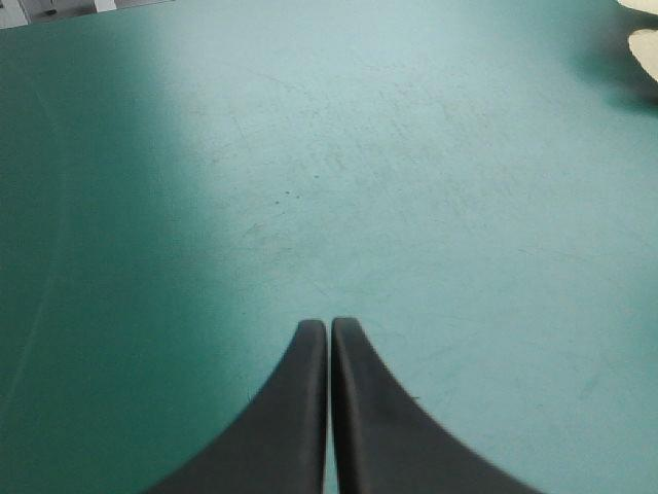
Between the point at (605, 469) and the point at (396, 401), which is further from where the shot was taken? The point at (605, 469) is the farther one.
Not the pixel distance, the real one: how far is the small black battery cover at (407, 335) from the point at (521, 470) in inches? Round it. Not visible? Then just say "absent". absent
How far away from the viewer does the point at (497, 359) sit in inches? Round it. It's about 12 in away.
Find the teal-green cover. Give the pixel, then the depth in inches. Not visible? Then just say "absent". (432, 185), 16 in
